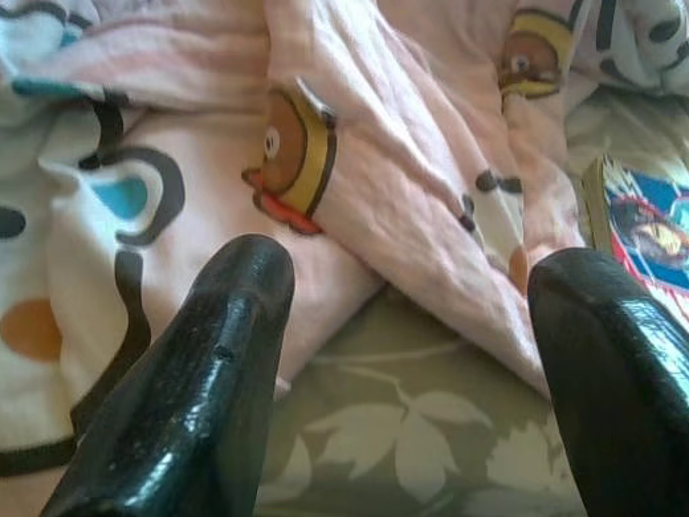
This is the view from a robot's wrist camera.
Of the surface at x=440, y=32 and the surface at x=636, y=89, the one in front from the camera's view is the surface at x=440, y=32.
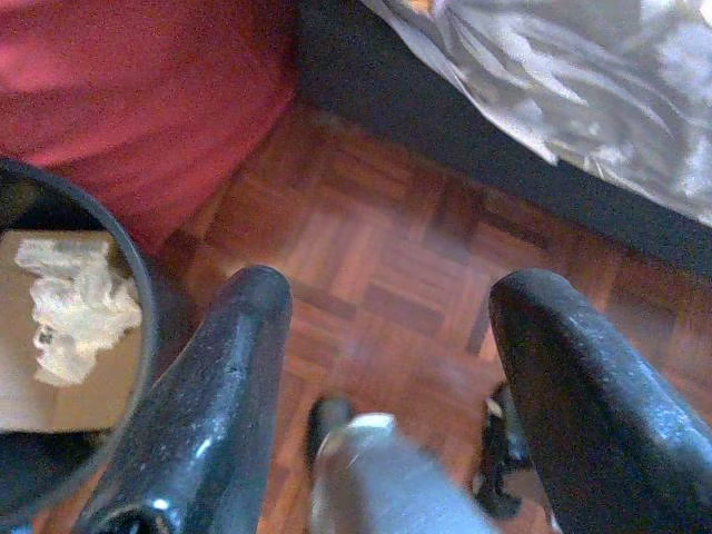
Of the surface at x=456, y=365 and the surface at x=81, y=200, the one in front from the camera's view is the surface at x=81, y=200.
